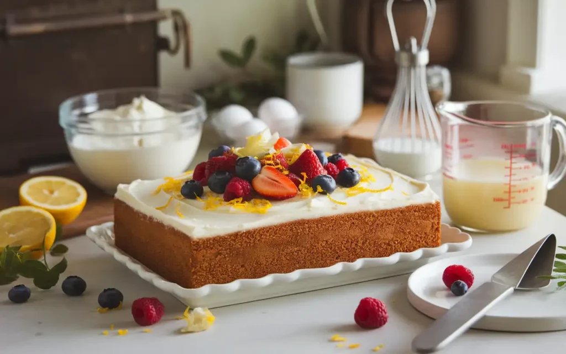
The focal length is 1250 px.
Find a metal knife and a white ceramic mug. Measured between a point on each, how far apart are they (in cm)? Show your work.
Metal knife: pixel (490, 295), depth ≈ 101.4 cm
White ceramic mug: pixel (326, 88), depth ≈ 156.9 cm
Offset in the image plane ≈ 23.7 cm
Depth offset = 156.9 − 101.4 = 55.5 cm
Total distance = √(offset in the image plane² + depth offset²) = √(23.7² + 55.5²) = 60.3 cm
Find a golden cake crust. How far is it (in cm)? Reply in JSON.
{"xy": [273, 242], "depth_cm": 107.7}
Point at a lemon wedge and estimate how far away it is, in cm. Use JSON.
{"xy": [54, 196], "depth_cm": 126.4}
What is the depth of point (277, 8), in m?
1.841
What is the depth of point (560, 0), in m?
1.510
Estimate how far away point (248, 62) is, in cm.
183.2
